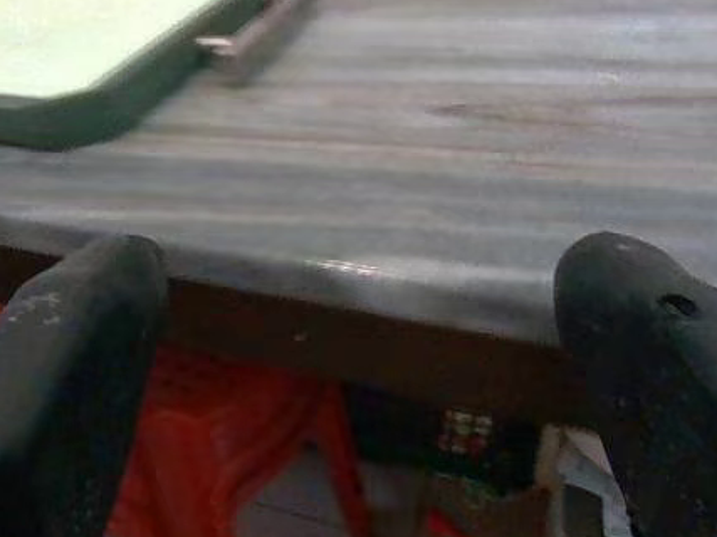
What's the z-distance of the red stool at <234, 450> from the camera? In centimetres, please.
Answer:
It's about 47.9 centimetres away.
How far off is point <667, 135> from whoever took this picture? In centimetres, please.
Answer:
Depth: 26.4 centimetres.
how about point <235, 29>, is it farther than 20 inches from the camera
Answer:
No.
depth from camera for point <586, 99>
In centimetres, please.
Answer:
The camera is 28.9 centimetres from point <586, 99>.
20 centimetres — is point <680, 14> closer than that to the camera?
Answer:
No.
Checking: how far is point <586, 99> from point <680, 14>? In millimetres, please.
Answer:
About 136 millimetres apart.
